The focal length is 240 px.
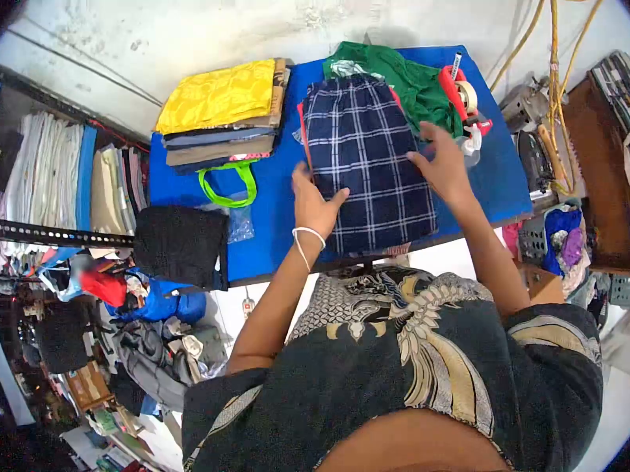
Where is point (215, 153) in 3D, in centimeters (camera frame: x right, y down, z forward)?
(-25.6, -21.0, 55.8)

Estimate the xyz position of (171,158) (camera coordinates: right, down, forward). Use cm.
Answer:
(-41.0, -21.4, 57.3)

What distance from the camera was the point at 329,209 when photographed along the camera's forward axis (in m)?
0.35

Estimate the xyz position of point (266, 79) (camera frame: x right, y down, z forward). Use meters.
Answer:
(-0.110, -0.345, 0.447)

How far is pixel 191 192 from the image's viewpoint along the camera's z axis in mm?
608

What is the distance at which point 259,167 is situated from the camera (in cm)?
59.8

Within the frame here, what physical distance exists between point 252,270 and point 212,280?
116 mm

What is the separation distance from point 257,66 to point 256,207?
0.36 meters

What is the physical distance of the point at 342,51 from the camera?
534mm

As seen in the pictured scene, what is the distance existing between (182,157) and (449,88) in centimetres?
72.3

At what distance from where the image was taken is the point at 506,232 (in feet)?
3.52

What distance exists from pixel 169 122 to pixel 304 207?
402 mm

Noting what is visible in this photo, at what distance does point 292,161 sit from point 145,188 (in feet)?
1.88

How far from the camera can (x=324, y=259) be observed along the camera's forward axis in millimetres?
706

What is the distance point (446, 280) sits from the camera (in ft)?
0.92

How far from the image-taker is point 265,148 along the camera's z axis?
53.9cm

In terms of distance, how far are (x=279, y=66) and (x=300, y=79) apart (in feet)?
0.37

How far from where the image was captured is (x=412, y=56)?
20.45 inches
